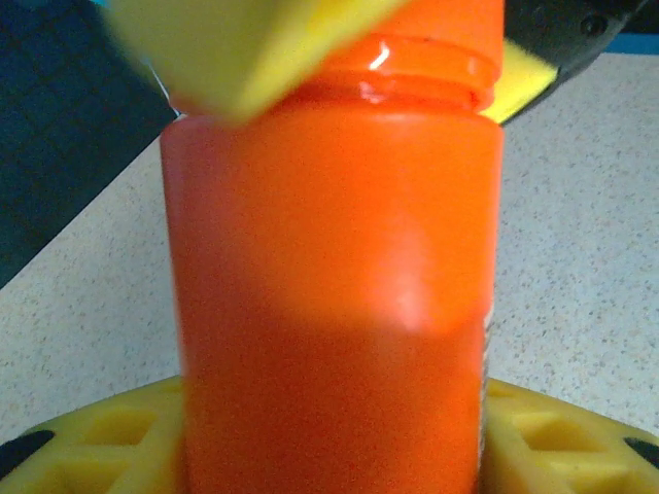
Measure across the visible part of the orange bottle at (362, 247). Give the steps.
Real span ≈ 4.6 cm
Endpoints: (171, 247), (494, 247)
Span in the image = 494 - 171 = 323 px
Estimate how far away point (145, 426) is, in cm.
6.8
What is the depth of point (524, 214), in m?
0.34
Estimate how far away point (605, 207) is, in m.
0.34
